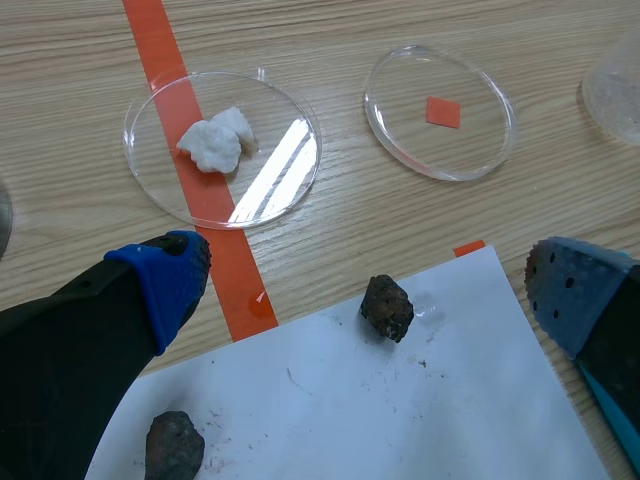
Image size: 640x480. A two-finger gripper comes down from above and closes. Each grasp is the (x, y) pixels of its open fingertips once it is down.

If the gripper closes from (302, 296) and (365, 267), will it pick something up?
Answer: No

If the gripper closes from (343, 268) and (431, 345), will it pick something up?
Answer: Yes

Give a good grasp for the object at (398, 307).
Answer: [[345, 331], [416, 290]]

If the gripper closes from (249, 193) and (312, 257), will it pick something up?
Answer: No

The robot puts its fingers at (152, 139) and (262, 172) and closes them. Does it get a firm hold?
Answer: Yes

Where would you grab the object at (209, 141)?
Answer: [[191, 116], [254, 185]]

